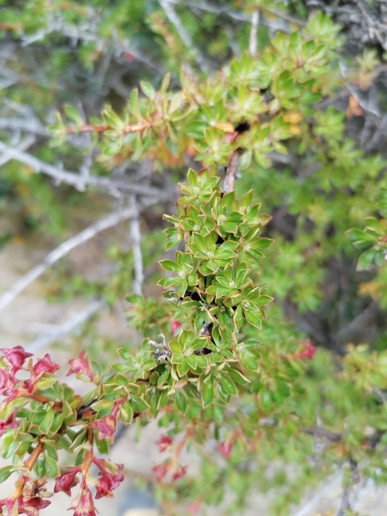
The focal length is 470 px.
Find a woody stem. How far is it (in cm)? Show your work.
Pixel: (28, 467)
Edge pixels: (13, 499), (41, 441)
Size in the image = √((41 - 13)² + (499 - 441)²) = 64 px
Actual size ≈ 2.4 cm
Distance from the camera = focal length × actual size / size in the image = 470 × 2.4 / 64 = 17.6 cm
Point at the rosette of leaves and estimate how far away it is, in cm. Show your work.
Pixel: (220, 383)
Edge pixels: (200, 393), (241, 372)
Size in the image = √((241 - 200)² + (393 - 372)²) = 46 px
Actual size ≈ 1.9 cm
Distance from the camera = focal length × actual size / size in the image = 470 × 1.9 / 46 = 19.4 cm
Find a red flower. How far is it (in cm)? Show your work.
Pixel: (107, 424)
Edge pixels: (99, 440), (119, 401)
Size in the image = √((119 - 99)² + (440 - 401)²) = 44 px
Actual size ≈ 1.7 cm
Distance from the camera = focal length × actual size / size in the image = 470 × 1.7 / 44 = 18.2 cm
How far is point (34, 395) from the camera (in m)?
0.18
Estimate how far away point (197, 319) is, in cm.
19.9
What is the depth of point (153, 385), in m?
0.20
